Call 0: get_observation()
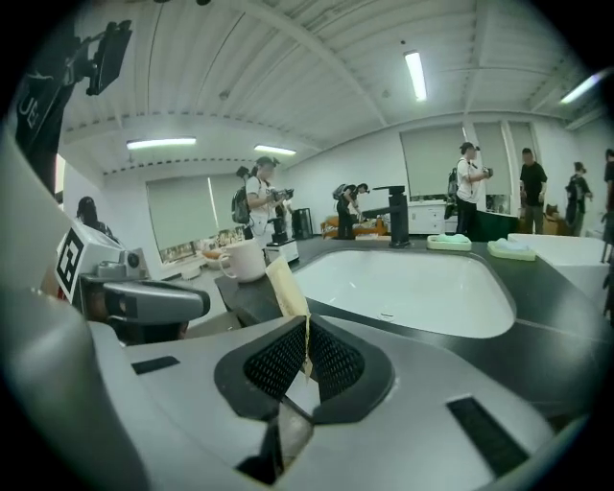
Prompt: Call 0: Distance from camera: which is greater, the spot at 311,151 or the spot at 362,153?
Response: I'd go with the spot at 311,151.

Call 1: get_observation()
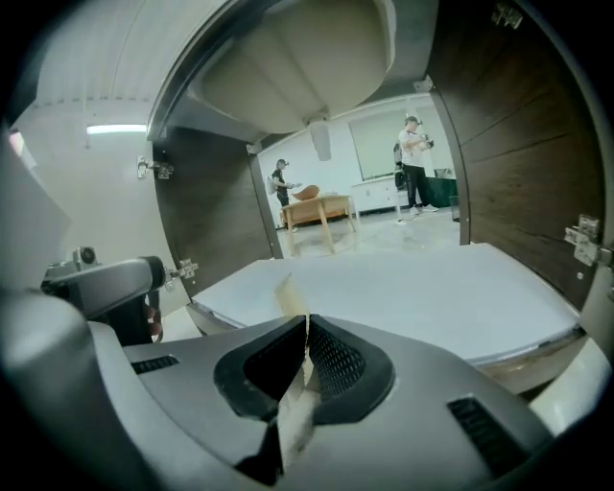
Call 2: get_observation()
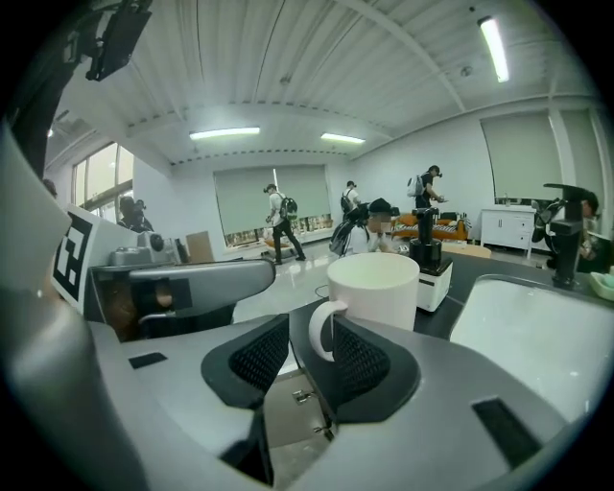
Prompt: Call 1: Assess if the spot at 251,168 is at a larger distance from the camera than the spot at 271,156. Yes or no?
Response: no

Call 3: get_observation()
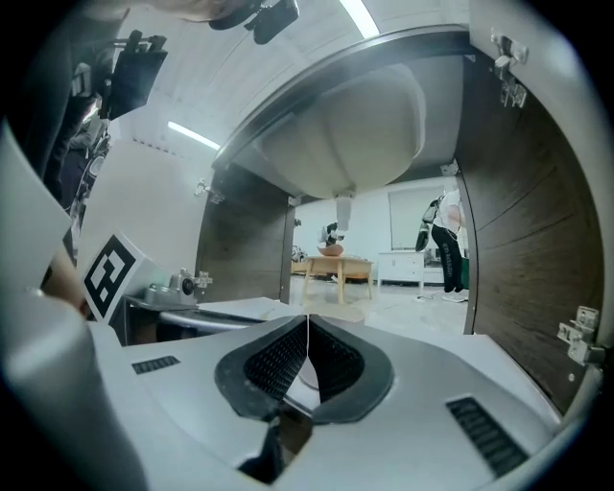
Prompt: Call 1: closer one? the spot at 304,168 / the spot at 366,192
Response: The nearer one is the spot at 366,192.

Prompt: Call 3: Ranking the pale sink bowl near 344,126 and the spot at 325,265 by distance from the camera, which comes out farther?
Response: The spot at 325,265 sits farther back.

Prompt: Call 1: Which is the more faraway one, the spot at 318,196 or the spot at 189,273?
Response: The spot at 318,196 is further.

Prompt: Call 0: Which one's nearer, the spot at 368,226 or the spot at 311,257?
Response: The spot at 311,257 is closer to the camera.

